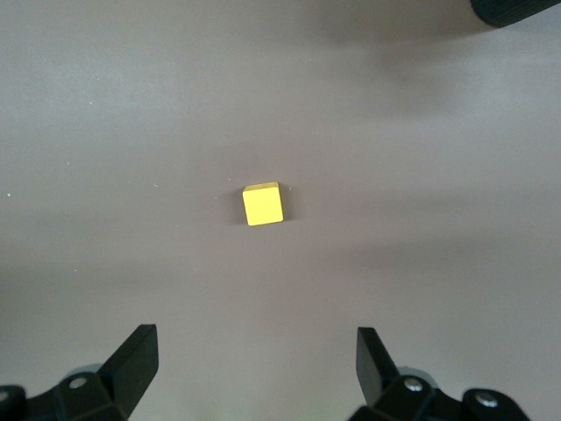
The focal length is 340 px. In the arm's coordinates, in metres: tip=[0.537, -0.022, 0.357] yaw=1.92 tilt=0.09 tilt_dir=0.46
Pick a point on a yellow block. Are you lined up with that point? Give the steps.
Yellow block: pixel (261, 197)
Where the gripper would land: (270, 209)
Offset right in the picture: about -0.011 m
Offset up in the picture: about 0.016 m
Picture right, in the arm's axes = (cos(yaw), sin(yaw)) = (cos(1.92), sin(1.92)) = (-0.342, 0.940)
Picture up, in the arm's axes = (-sin(yaw), cos(yaw)) = (-0.940, -0.342)
Move = offset right * picture right + offset up * picture up = -0.011 * (-0.342, 0.940) + 0.016 * (-0.940, -0.342) = (-0.011, -0.016) m
New position = tip + move = (0.537, -0.022) + (-0.011, -0.016) = (0.526, -0.038) m
Distance to move = sqrt((-0.011)^2 + (-0.016)^2) = 0.019 m
Lined up (within 0.02 m)? 0.019 < 0.02, so yes
